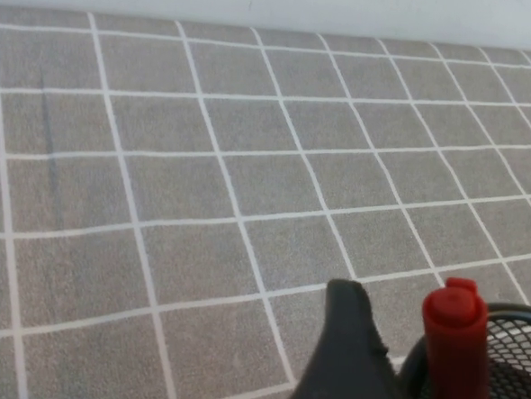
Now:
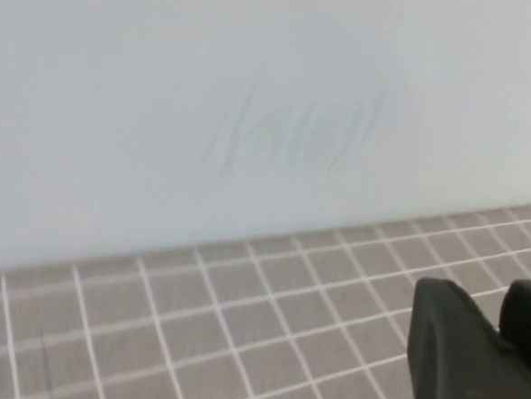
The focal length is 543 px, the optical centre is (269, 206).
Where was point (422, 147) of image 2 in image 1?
out of view
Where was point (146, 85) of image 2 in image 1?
out of view
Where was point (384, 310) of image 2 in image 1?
[487, 139]
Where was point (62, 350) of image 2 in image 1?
[70, 106]
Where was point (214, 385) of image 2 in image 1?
[273, 184]
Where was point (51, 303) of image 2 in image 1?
[57, 47]
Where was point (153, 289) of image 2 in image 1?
[195, 59]
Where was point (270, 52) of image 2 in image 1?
out of view
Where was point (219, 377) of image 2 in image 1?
[279, 176]
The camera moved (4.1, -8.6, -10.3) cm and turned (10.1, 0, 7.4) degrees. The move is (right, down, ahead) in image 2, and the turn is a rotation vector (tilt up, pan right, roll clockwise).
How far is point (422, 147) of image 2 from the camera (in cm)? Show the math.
Same point in image 1: out of view, so can't triangulate
Depth ≈ 50.4 cm
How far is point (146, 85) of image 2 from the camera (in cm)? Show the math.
Same point in image 1: out of view, so can't triangulate
Depth ≈ 35.1 cm
